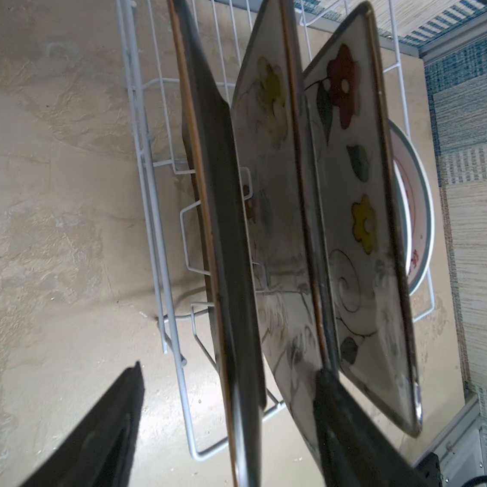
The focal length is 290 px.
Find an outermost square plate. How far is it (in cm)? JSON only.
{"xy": [343, 74], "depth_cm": 16.9}
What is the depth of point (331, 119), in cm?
18.9
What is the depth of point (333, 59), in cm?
17.6
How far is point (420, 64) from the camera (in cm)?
60.2
